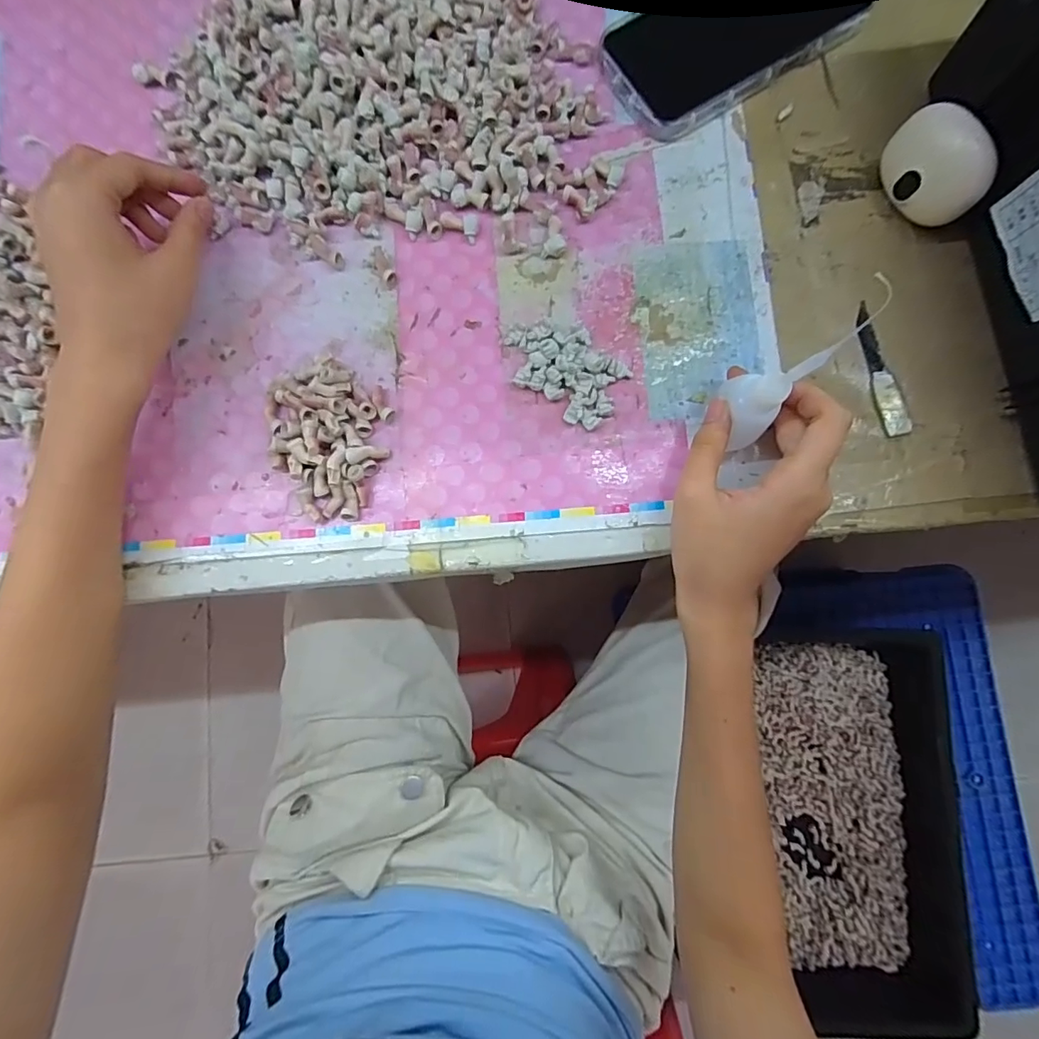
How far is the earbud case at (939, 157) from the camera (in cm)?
28.1
